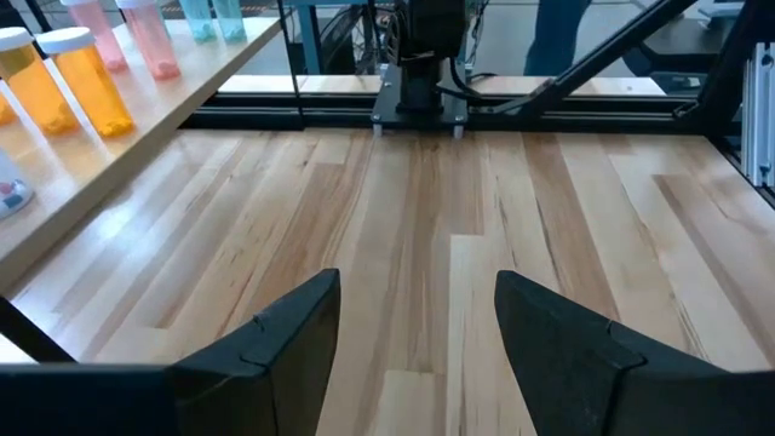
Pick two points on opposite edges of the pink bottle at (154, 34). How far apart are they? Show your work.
Real span ≈ 2.6 cm
Edge pixels: (136, 43), (165, 30)
Span in pixels = √((165 - 136)² + (43 - 30)²) = 32 px
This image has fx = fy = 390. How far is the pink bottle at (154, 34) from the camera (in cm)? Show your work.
Distance = focal length · real span / span in pixels = 390 · 2.6 / 32 = 31.7 cm
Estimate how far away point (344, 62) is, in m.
2.13
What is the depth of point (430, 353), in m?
0.30
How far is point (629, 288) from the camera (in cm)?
33.1
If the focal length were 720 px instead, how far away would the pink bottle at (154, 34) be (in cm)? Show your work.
Distance = focal length · real span / span in pixels = 720 · 2.6 / 32 = 58.5 cm
